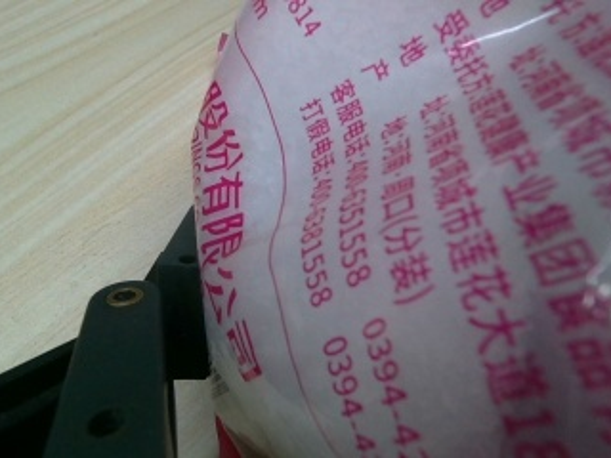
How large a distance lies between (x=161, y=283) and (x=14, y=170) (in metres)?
0.081

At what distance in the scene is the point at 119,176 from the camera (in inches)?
4.87

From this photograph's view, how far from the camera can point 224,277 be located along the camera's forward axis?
7.1 centimetres

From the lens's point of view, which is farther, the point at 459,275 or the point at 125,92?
the point at 125,92

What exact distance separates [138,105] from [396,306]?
0.123 m

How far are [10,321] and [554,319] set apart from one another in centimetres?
11.6

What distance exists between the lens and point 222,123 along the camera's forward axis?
78mm

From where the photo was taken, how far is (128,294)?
0.076 metres

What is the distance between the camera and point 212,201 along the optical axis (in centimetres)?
7.7

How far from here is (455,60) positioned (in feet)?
0.201

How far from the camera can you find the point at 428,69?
63 millimetres

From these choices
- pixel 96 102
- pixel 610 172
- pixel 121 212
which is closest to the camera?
pixel 610 172

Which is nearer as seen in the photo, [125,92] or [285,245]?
[285,245]

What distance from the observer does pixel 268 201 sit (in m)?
0.072

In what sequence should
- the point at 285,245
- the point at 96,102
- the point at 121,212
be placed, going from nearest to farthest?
the point at 285,245 < the point at 121,212 < the point at 96,102

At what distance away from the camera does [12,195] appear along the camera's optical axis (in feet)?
0.390

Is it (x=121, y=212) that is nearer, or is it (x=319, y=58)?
(x=319, y=58)

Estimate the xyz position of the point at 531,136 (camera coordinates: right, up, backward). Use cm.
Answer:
(2.6, 1.1, -4.8)

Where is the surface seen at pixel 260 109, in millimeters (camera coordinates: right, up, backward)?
(-8, 22, -76)

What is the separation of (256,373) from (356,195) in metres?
0.031

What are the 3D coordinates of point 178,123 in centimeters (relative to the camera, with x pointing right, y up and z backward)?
(-4.2, 3.5, -13.5)

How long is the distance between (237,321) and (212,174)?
1.12 inches

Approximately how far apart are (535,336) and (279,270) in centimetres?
3.5
